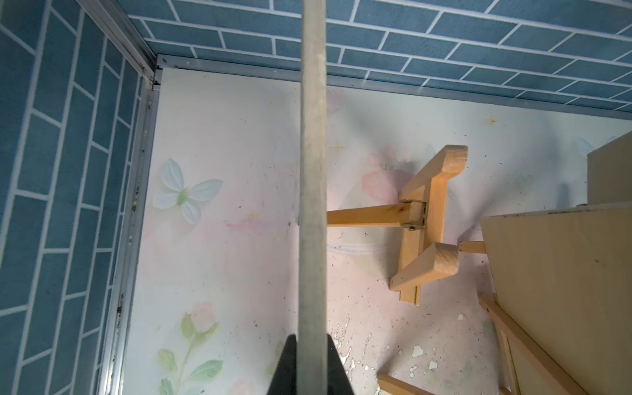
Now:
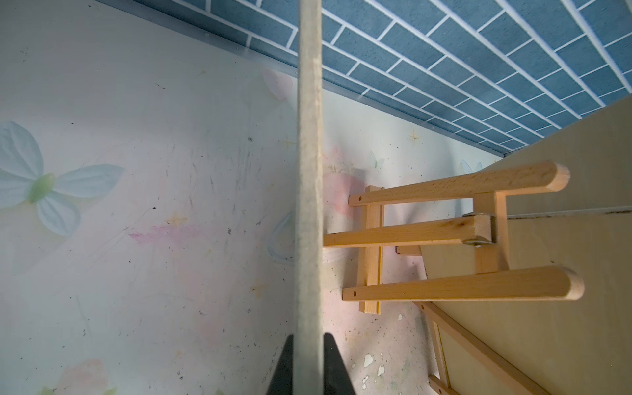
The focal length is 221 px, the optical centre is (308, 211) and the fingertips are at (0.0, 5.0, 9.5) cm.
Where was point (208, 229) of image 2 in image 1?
[274, 221]
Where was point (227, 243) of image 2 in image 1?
[287, 232]
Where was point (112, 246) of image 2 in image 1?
[216, 232]
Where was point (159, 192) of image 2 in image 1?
[242, 195]
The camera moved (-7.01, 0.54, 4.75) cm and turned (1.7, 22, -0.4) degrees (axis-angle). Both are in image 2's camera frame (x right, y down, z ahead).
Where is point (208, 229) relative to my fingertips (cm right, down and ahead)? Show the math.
In image 1: (274, 221)
Lens distortion: small
Without the rotation = (274, 221) rotated by (-1.7, -22, 0.4) degrees = (176, 229)
Parallax in x = 176 - 208 = -32 px
Pixels from centre = 176 - 308 = -132 px
Depth = (focal length × move right - pixels from centre × move ahead) / parallax = (221 × (-7.01) - (-132) × 4.75) / (-32) = (-1549.21 - (-627)) / (-32) = -922.21 / (-32) = 28.8 cm
Right of the camera ≈ -13.0 cm
Down from the camera ≈ 2.1 cm
From the fingertips = (right, down, depth) - fingertips = (-13.0, 2.1, 28.8) - (0.0, 5.0, 9.5) = (-13.0, -2.9, 19.3) cm
Between the fingers? no
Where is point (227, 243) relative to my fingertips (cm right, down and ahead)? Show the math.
In image 1: (287, 232)
Lens distortion: small
Without the rotation = (287, 232) rotated by (-1.7, -22, 0.4) degrees = (193, 241)
Parallax in x = 193 - 227 = -34 px
Pixels from centre = 193 - 308 = -115 px
Depth = (focal length × move right - pixels from centre × move ahead) / parallax = (221 × (-7.01) - (-115) × 4.75) / (-34) = (-1549.21 - (-546.25)) / (-34) = -1002.96 / (-34) = 29.5 cm
Right of the camera ≈ -10.8 cm
Down from the camera ≈ 3.9 cm
From the fingertips = (right, down, depth) - fingertips = (-10.8, 3.9, 29.5) - (0.0, 5.0, 9.5) = (-10.8, -1.1, 20.0) cm
Between the fingers? no
